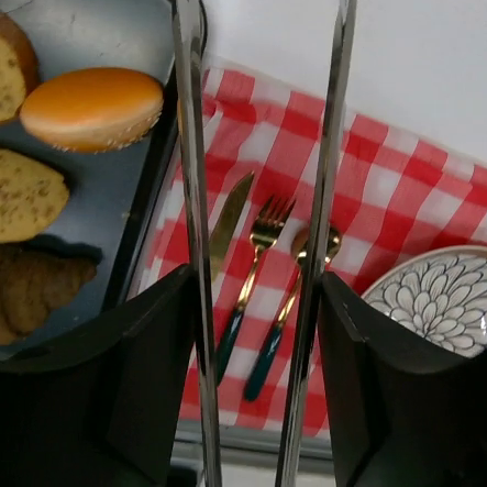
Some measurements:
Looking down the gripper's axis, the fingertips are behind the bread roll at pixel [98, 108] by 132 mm.
Compared with the jaws, the bread roll at pixel [98, 108] is off to the left.
The patterned plate at pixel [466, 297] lies roughly 319 mm from the fingertips.
The straight-line distance between the gripper tips and the black tray at pixel [88, 13] is 230 mm.
